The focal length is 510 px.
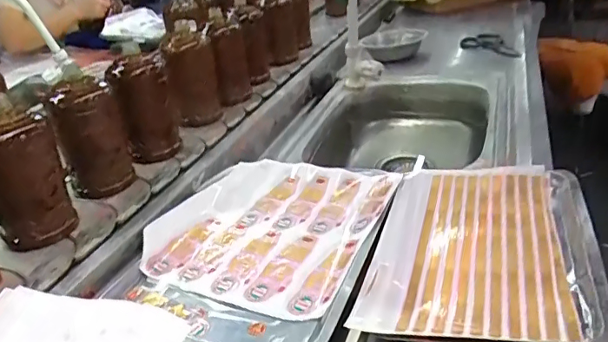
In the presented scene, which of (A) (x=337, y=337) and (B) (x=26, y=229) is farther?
(B) (x=26, y=229)

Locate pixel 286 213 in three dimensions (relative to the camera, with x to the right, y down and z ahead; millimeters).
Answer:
(-23, 55, 662)

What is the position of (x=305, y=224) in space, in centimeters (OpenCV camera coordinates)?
(0.2, 6.7, 63.7)

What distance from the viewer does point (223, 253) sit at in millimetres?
600

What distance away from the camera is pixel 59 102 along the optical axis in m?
0.678

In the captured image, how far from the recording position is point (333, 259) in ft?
1.810

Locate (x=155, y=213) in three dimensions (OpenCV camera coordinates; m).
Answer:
(-0.187, 0.054, 0.640)

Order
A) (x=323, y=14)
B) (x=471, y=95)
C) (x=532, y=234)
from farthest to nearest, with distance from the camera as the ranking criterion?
1. (x=323, y=14)
2. (x=471, y=95)
3. (x=532, y=234)

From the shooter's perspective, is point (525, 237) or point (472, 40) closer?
point (525, 237)

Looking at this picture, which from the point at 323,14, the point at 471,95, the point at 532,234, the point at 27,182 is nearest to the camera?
the point at 532,234

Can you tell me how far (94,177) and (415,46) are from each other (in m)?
0.913

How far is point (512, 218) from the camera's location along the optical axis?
578 mm

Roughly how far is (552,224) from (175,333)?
1.293 ft

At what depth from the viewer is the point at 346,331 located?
0.434m

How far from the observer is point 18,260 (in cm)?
61.4

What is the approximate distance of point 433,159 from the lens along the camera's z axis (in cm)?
101.0

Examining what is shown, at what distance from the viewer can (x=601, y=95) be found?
6.559 ft

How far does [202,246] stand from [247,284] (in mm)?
106

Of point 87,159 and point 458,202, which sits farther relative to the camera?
point 87,159

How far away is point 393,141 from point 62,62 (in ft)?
3.018

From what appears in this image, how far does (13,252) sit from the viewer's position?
2.050 ft

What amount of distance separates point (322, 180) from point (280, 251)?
0.521 ft

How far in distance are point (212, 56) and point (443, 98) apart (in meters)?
0.525
